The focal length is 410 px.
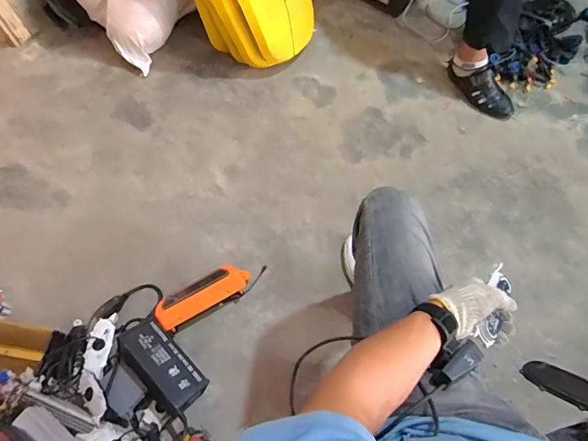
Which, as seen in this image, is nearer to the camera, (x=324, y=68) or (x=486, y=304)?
(x=486, y=304)

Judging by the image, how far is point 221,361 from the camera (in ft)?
3.238

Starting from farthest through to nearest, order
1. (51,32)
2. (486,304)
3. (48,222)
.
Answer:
1. (51,32)
2. (48,222)
3. (486,304)

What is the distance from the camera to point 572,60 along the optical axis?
1441 millimetres

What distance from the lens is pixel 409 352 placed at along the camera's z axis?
493mm

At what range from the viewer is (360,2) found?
1.587 metres

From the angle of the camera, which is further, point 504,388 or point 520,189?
point 520,189

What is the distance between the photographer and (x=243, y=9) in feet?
4.012

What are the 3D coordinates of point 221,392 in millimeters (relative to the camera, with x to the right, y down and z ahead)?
(-168, 396, 952)

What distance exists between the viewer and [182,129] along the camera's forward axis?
1301mm

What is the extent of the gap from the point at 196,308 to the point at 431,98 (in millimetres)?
1026

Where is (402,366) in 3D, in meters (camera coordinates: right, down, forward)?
(0.126, 0.169, 0.479)

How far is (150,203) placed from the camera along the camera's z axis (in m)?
1.171

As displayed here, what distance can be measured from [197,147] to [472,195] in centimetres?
83.5

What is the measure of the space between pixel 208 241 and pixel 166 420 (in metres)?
0.443

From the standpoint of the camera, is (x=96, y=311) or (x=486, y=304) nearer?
(x=486, y=304)

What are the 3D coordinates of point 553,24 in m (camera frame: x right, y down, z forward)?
(0.937, -0.709, 1.492)

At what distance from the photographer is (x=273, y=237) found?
1.128 metres

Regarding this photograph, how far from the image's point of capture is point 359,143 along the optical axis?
1.313m

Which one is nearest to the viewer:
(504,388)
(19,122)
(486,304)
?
(486,304)

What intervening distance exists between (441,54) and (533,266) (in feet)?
2.819

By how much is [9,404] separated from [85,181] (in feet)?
1.982

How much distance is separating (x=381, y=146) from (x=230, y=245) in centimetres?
57.3
